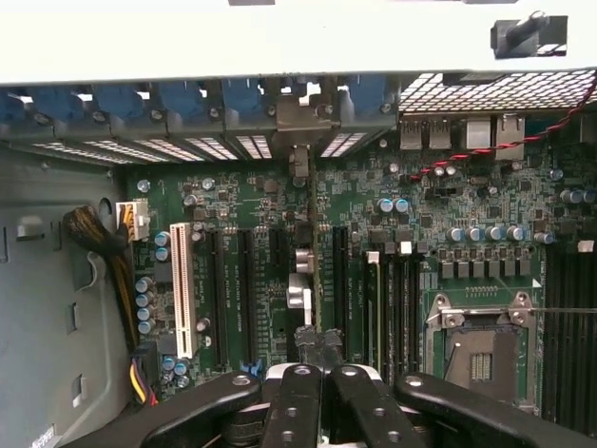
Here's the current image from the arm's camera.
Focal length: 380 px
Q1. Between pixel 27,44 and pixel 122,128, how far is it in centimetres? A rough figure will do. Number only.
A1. 4

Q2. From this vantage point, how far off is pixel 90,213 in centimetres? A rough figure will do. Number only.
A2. 18

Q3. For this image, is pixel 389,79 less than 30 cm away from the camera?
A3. Yes

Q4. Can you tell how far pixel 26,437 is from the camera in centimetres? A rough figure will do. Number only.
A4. 15

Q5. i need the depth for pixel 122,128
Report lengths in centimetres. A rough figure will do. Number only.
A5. 13

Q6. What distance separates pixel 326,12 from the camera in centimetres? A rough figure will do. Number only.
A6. 9

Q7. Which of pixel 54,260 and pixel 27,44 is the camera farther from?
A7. pixel 54,260

